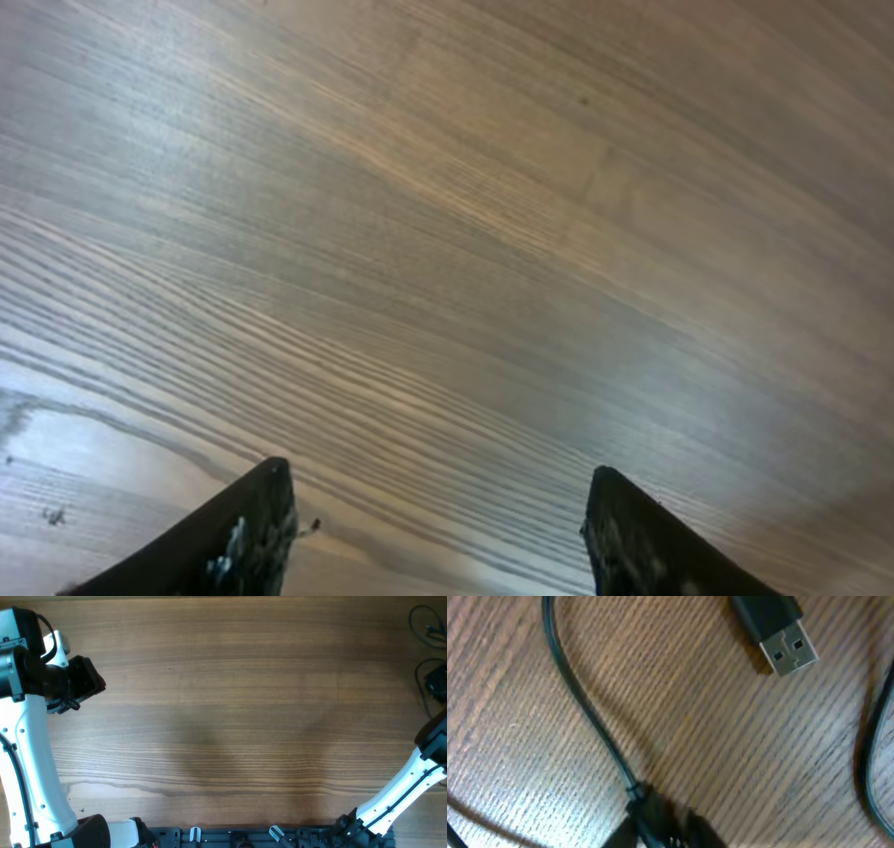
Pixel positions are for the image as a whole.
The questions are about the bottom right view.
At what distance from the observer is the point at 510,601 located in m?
0.09

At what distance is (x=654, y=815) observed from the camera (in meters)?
0.09

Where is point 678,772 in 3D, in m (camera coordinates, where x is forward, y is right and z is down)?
(0.094, 0.003, 0.018)

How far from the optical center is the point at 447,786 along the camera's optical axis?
0.09 meters

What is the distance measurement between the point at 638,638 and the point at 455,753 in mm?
76

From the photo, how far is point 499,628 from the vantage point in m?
0.09

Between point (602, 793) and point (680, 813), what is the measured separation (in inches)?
1.13

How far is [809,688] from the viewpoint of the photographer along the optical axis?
8.9cm

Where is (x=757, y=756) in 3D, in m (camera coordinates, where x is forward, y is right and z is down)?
(0.093, 0.030, 0.012)

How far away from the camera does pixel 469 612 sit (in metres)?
0.09

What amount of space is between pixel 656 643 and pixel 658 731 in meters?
0.03

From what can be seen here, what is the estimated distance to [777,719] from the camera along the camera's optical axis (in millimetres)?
91

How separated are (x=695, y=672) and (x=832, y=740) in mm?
52

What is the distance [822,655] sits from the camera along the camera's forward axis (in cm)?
8.8

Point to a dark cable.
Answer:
(582, 705)
